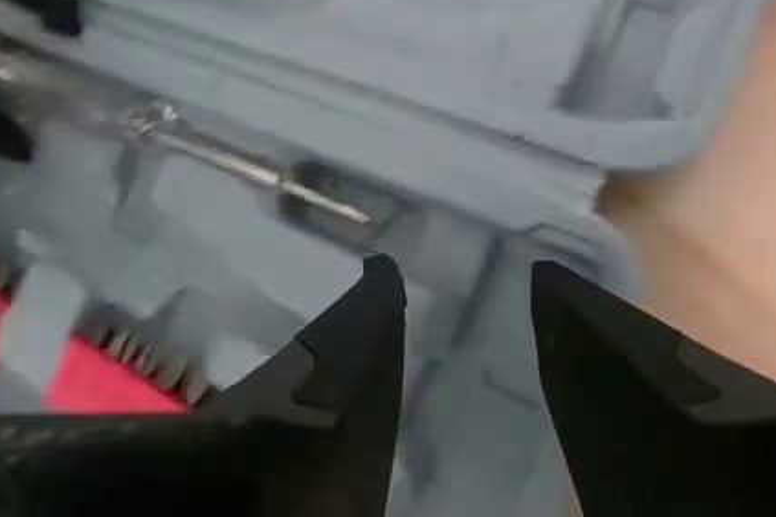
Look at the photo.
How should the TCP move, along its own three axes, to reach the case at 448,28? Left 0.4 cm, up 4.1 cm and forward 5.0 cm
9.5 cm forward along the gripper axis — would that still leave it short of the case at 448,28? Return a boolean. False
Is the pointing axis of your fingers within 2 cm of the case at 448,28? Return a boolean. False
